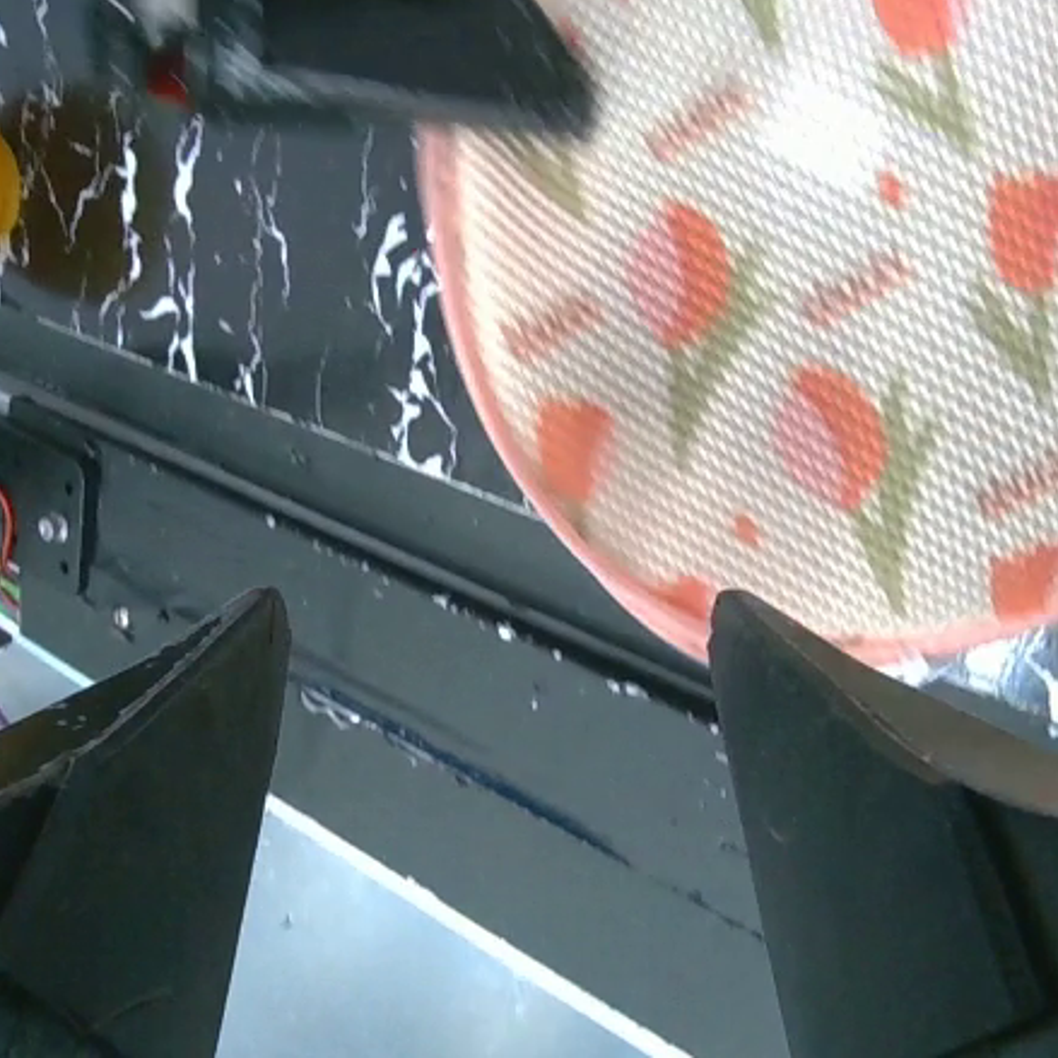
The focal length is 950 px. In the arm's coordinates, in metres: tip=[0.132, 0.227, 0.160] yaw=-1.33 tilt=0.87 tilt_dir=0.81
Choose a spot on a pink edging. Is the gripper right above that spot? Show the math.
Pink edging: pixel (668, 622)
Where the gripper would land: (661, 534)
Gap right in the image: about 0.003 m
Gap up in the image: about -0.019 m
Image right, in the arm's axes = (cos(yaw), sin(yaw)) = (cos(-1.33), sin(-1.33)) = (0.238, -0.971)
Image up, in the arm's axes = (-sin(yaw), cos(yaw)) = (0.971, 0.238)
Move = gap right * image right + gap up * image up = 0.003 * (0.238, -0.971) + (-0.019) * (0.971, 0.238) = (-0.018, -0.007) m
Target = tip + move = (0.132, 0.227) + (-0.018, -0.007) = (0.114, 0.220) m
Distance to move = sqrt((-0.018)^2 + (-0.007)^2) = 0.019 m
Lined up (within 0.02 m)? 0.019 < 0.02, so yes
